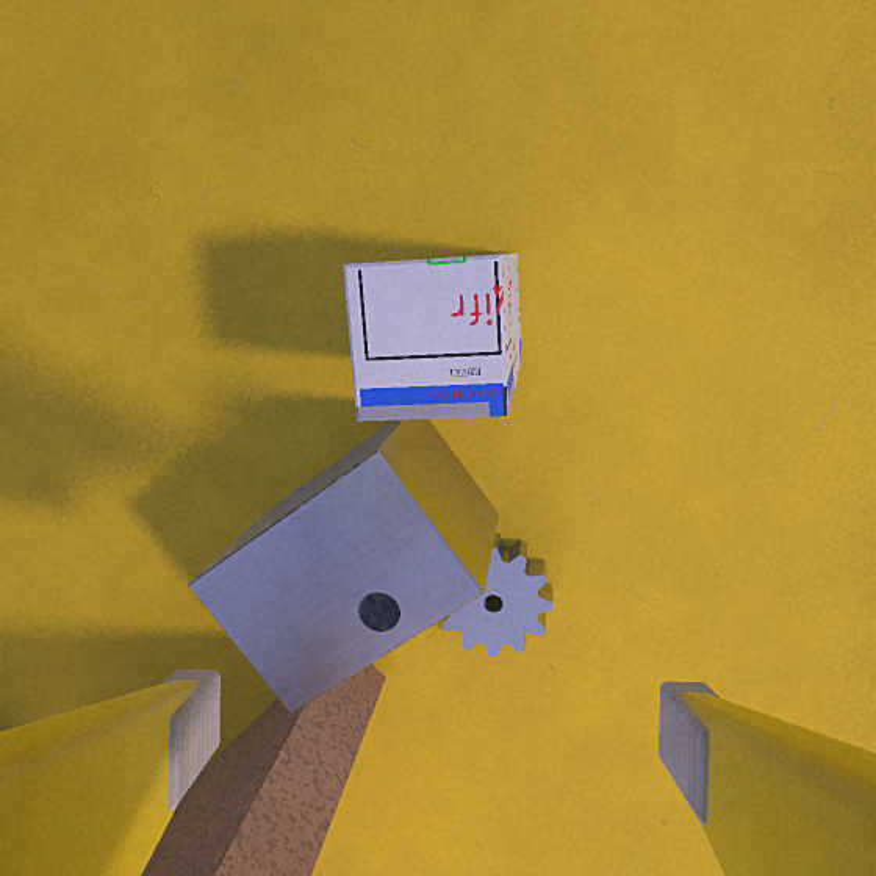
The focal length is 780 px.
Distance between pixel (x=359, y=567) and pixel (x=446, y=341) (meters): 0.08
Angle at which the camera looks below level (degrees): 75
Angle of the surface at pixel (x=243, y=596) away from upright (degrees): 90
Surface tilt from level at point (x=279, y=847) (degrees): 90
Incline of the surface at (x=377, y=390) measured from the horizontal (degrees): 0
